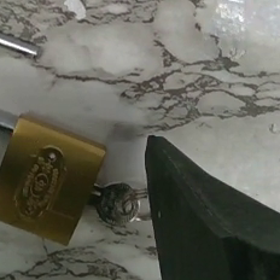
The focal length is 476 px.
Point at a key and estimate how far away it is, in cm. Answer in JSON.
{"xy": [116, 203], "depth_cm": 16.7}
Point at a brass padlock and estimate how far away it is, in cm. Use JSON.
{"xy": [45, 179], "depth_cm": 15.3}
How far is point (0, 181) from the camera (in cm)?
15.4
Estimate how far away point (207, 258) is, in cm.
7.8
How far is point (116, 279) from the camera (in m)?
0.173
